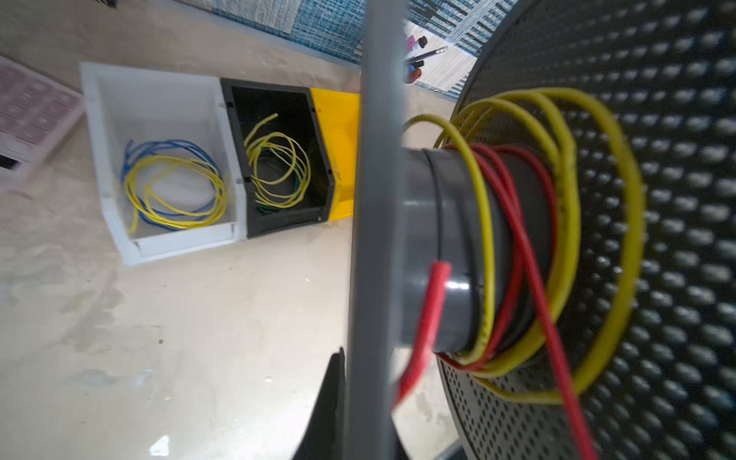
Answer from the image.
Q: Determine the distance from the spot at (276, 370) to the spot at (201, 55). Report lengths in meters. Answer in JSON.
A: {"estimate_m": 0.440}
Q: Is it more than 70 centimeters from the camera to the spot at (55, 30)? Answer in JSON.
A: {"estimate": false}
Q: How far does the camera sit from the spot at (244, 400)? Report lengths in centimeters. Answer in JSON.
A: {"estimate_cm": 31.7}
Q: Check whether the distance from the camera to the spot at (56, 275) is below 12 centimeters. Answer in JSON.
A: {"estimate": false}
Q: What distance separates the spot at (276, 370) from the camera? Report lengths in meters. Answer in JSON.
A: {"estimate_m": 0.342}
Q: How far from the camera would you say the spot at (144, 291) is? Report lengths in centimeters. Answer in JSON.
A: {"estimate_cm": 29.1}
